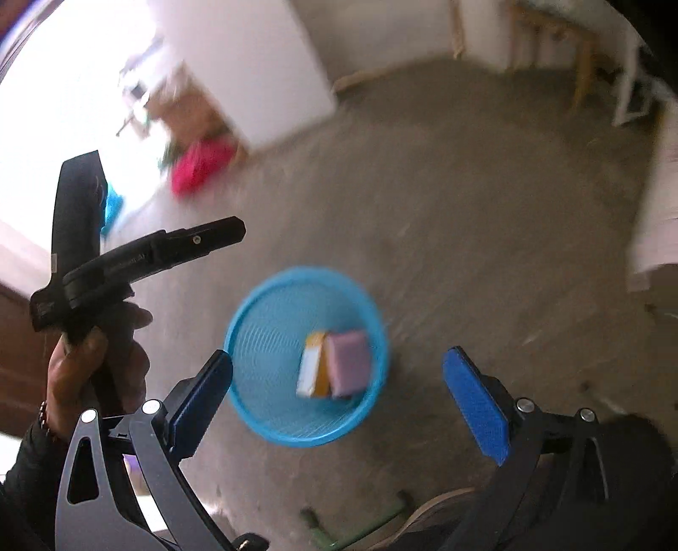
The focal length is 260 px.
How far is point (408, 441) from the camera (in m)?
0.410
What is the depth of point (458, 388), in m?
0.094
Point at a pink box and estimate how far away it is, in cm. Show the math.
Location: (349, 358)
Edges: (345, 332), (352, 394)
Size in pixels = √((352 - 345)² + (394 - 332)²) = 62 px
Real size ≈ 9.9 cm
Distance = focal length · real size / size in pixels = 260 · 9.9 / 62 = 41.5 cm
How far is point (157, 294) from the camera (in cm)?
81.3
